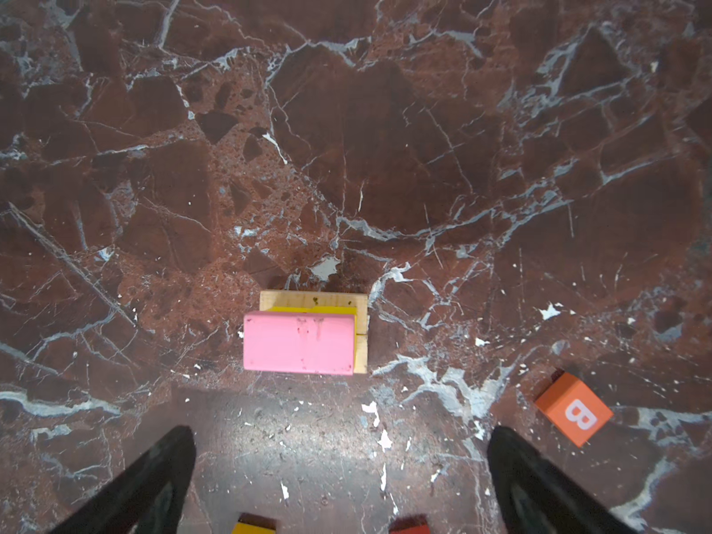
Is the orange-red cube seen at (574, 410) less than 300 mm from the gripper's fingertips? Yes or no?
Yes.

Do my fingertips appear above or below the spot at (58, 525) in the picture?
Above.

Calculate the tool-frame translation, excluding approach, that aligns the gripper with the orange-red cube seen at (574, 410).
Right: 153 mm, down: 74 mm.

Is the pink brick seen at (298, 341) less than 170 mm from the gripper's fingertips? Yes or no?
Yes.

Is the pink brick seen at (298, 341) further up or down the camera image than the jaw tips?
Up.

